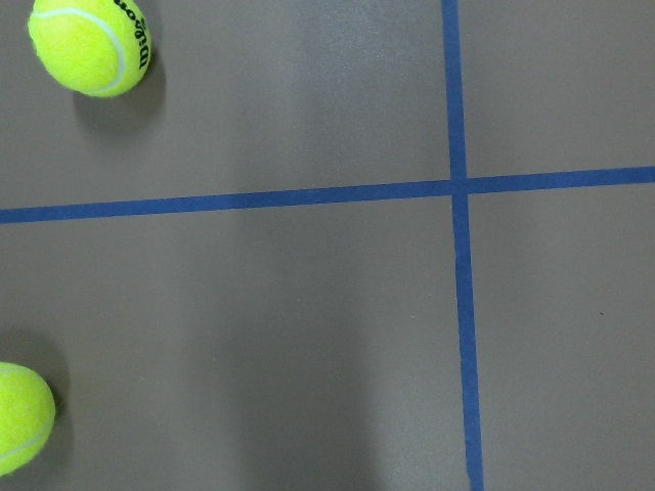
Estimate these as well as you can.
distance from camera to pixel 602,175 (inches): 12
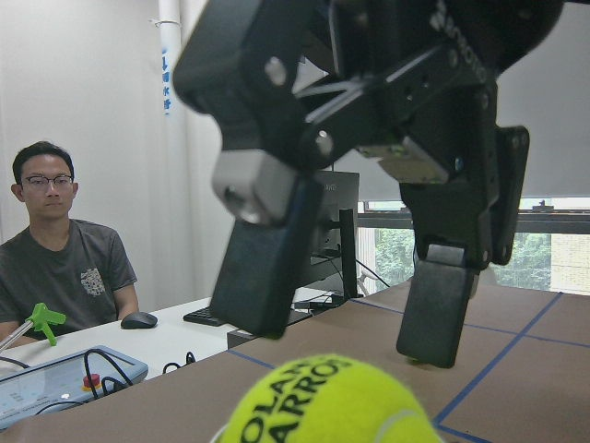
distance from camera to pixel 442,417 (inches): 21
